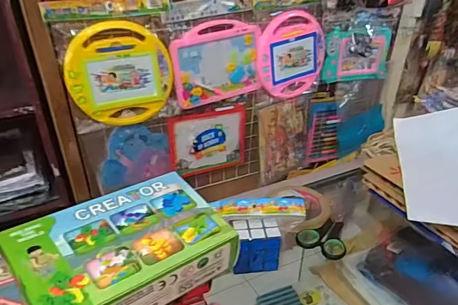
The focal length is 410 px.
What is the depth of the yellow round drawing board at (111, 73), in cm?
113.3
